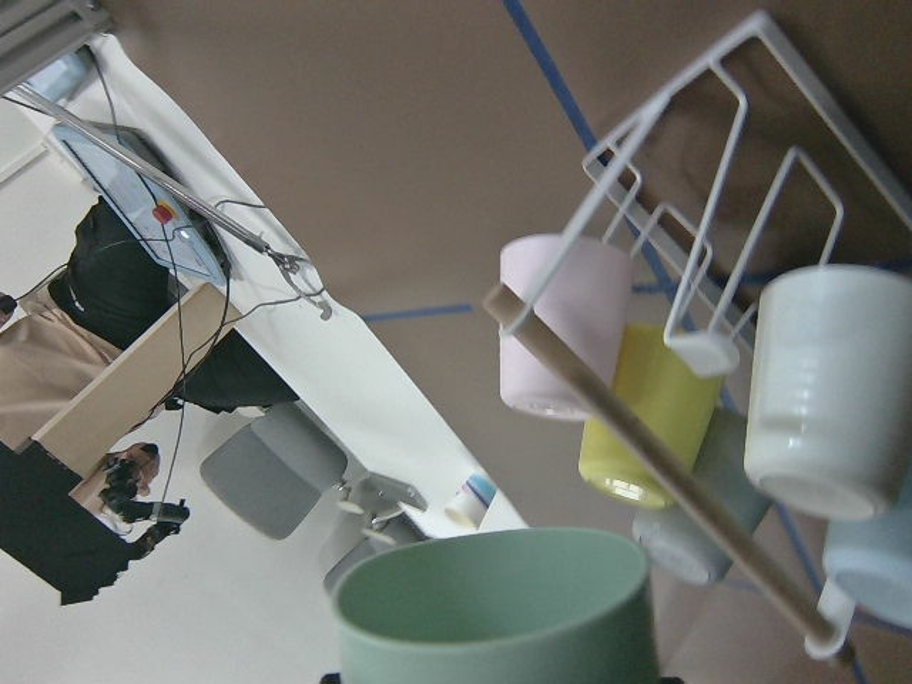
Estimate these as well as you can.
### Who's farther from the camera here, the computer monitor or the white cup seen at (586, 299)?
computer monitor

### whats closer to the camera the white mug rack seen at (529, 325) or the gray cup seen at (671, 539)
white mug rack

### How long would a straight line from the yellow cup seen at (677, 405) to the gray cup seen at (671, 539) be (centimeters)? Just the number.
8.0

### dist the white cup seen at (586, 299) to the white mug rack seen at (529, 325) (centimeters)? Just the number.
7.0

